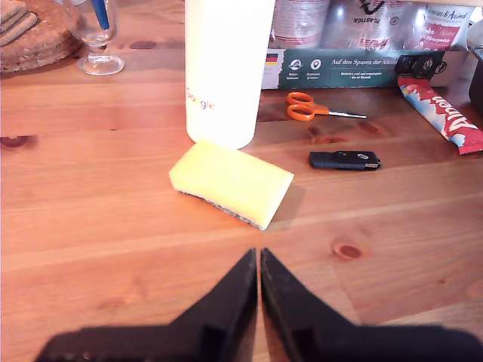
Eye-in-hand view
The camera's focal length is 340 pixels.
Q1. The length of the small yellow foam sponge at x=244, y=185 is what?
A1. around 8.9 centimeters

